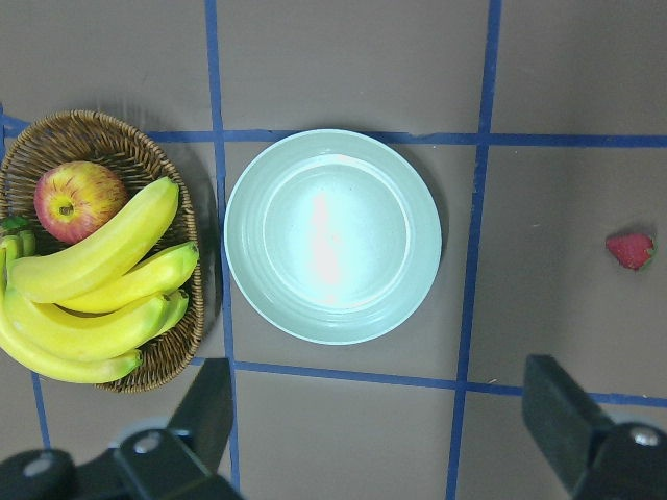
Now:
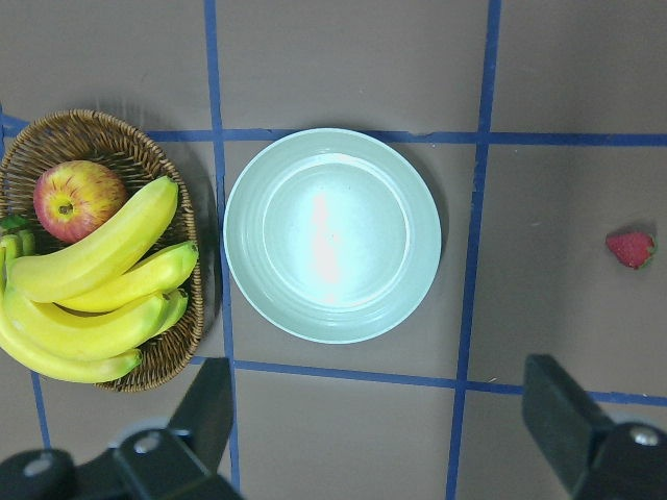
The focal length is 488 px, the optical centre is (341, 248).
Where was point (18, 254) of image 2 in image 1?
[18, 255]
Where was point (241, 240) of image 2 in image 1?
[241, 240]
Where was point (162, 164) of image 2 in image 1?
[162, 164]
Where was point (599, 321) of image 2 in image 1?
[599, 322]
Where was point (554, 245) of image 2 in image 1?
[555, 246]
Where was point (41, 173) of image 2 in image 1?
[41, 174]
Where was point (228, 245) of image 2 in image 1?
[229, 246]
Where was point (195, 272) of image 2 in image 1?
[195, 273]
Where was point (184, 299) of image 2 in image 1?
[185, 300]
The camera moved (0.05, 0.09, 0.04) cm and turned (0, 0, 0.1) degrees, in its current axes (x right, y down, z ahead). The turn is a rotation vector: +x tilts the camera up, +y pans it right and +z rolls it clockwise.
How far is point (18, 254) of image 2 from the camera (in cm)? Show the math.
Match in image 1: (18, 255)
Lens distortion: small
With the camera's turn undone = (18, 255) rotated by (0, 0, -0.1) degrees = (18, 256)
Shift in y = 256 − 254 = 2 px, too small to triangulate
Depth ≈ 44.6 cm
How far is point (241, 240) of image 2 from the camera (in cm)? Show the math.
Match in image 1: (241, 240)
Lens distortion: small
With the camera's turn undone = (241, 240) rotated by (0, 0, -0.1) degrees = (241, 240)
Shift in x = 241 − 241 = 0 px, too small to triangulate
Depth ≈ 45.6 cm
